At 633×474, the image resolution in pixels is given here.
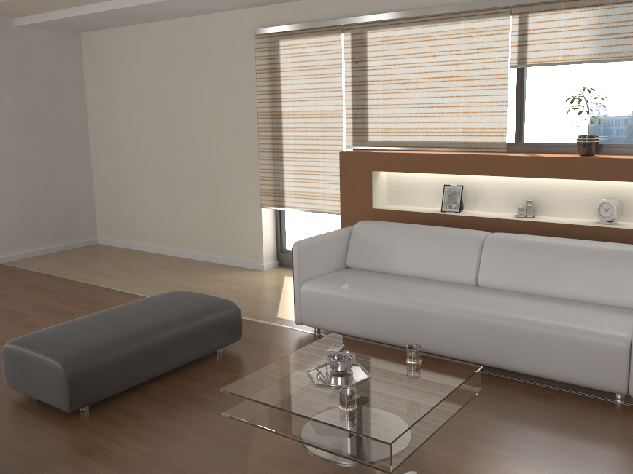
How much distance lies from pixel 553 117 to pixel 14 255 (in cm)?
572

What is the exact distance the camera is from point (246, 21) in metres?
6.05

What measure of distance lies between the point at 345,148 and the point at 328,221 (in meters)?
0.73

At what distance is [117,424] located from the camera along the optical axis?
331 cm

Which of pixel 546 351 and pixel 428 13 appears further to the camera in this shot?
pixel 428 13

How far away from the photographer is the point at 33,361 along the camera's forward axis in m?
3.44

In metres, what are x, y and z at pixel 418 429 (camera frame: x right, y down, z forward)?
(0.44, 0.83, 2.81)

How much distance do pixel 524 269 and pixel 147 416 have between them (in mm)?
2441

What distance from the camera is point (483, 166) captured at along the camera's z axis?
4.81 m

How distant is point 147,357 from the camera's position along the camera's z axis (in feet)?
12.0

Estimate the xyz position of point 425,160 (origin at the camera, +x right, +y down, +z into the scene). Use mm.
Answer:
(860, -604, 5083)

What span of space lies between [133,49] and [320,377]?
5223 millimetres

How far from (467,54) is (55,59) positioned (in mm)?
4846

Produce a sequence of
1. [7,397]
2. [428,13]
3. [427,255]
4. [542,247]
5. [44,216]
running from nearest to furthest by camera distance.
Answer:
[7,397] < [542,247] < [427,255] < [428,13] < [44,216]

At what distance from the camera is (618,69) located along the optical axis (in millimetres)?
4471

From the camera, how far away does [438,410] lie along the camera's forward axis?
2.98 metres

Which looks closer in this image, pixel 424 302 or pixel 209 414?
pixel 209 414

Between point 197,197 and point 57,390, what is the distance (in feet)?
12.1

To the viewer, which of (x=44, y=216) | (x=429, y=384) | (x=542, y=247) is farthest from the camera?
(x=44, y=216)

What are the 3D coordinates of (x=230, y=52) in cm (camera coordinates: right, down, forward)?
(-83, -178, 623)

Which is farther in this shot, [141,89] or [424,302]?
[141,89]

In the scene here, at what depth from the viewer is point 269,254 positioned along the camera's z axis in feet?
21.3

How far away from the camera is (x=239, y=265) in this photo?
6.61 meters
